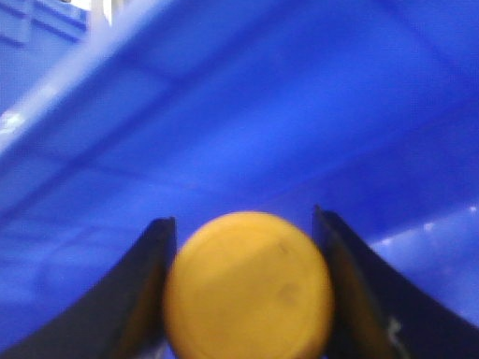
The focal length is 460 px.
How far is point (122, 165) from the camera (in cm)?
21.2
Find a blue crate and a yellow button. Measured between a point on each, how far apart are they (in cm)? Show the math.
Blue crate: pixel (341, 64), depth ≈ 17.4 cm
Yellow button: pixel (248, 293), depth ≈ 9.0 cm
Offset in the image plane ≈ 6.7 cm
Depth offset = 17.4 - 9.0 = 8.4 cm
Total distance = √(offset in the image plane² + depth offset²) = √(6.7² + 8.4²) = 10.7 cm
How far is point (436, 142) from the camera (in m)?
0.223
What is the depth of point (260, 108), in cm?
19.1
